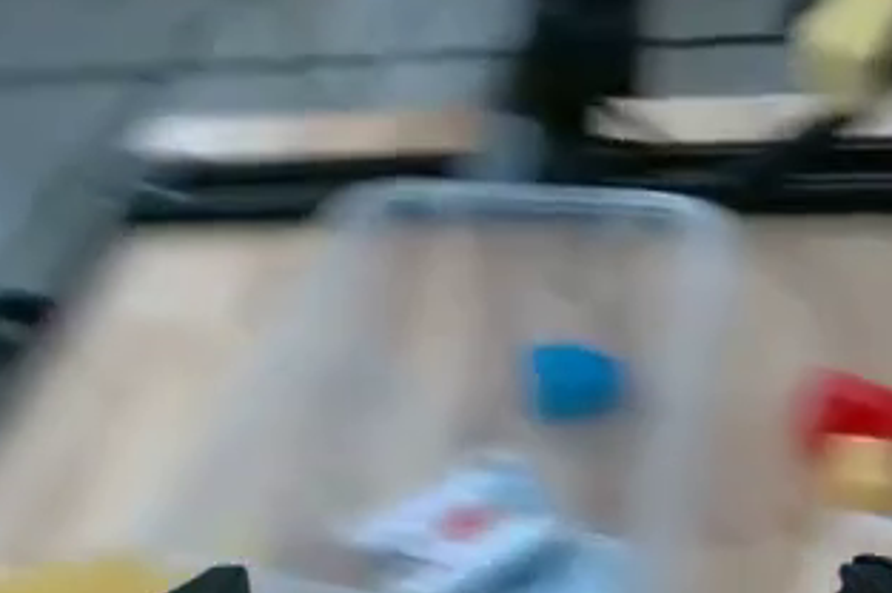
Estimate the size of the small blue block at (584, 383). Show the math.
True size ≈ 6.1 cm
Edge pixels: (525, 383), (628, 383)
Apparent size = 628 − 525 = 103 px
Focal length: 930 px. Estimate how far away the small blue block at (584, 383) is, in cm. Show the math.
Depth = focal length × true size ÷ apparent size = 930 × 6.1 ÷ 103 = 55.1 cm
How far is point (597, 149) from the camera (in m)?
0.679
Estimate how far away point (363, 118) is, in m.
0.816
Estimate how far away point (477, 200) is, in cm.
69.4
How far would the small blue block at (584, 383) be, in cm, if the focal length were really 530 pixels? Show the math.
Depth = focal length × true size ÷ apparent size = 530 × 6.1 ÷ 103 = 31.4 cm
